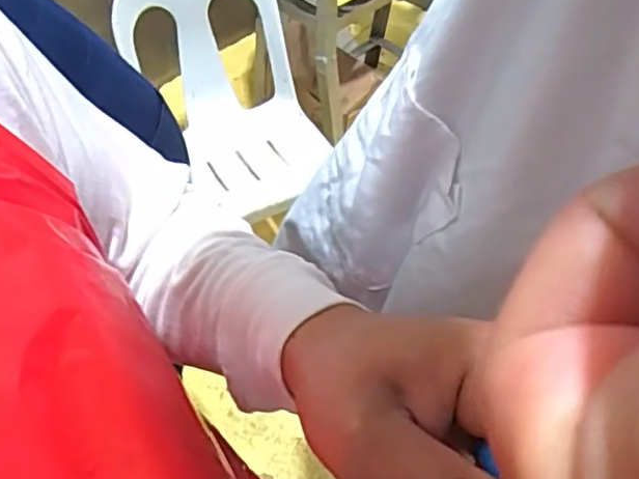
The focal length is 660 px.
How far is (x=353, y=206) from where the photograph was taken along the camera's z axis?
47.7 centimetres

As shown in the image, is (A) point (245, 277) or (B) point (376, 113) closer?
(A) point (245, 277)

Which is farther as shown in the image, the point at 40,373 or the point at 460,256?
the point at 460,256

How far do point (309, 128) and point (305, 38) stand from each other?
1.088 feet

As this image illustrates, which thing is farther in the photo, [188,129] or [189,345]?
[188,129]

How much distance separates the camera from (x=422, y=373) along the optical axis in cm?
22.2

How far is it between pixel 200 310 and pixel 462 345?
156 mm

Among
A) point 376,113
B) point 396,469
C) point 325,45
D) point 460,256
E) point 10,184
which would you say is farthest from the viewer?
point 325,45

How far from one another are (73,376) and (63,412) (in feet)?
0.036

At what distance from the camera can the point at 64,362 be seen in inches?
8.75

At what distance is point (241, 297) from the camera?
1.018 ft

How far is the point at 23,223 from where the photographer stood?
0.713 ft

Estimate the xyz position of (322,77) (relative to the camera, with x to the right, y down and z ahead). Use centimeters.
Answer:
(0.8, -41.3, 163.2)

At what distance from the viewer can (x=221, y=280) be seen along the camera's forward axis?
0.331m

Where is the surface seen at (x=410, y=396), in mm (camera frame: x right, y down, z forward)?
(31, 52, 224)

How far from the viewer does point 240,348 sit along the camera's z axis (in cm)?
30.4

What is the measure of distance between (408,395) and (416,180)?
0.233 meters

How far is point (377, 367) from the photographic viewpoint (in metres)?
0.228

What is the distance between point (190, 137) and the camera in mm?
1598

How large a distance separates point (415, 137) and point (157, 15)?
3.861ft

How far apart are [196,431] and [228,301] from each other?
0.058 metres

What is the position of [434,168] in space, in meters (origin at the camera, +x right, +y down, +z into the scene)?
(0.075, -0.047, 0.422)

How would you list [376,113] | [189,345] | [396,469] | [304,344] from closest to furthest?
1. [396,469]
2. [304,344]
3. [189,345]
4. [376,113]
